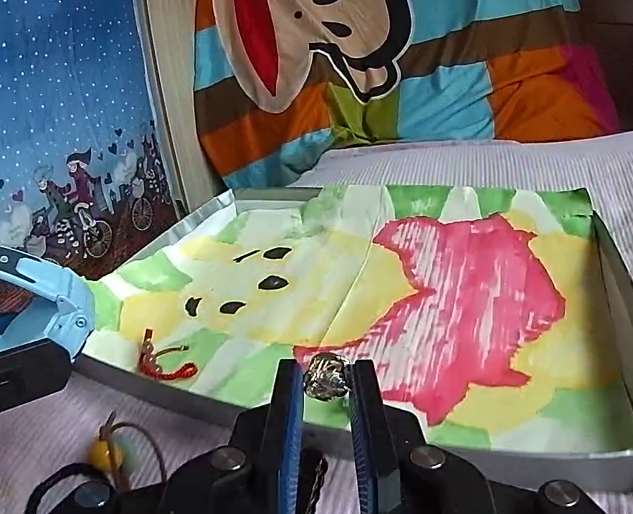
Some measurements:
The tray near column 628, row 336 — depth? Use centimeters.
Around 20.3 cm.

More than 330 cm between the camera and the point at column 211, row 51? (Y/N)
N

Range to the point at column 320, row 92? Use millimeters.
Around 1236 mm.

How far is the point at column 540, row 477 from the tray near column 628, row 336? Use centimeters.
roughly 11.3 cm

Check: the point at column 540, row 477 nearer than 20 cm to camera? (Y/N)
Y

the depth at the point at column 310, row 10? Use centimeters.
Its depth is about 127.5 cm.

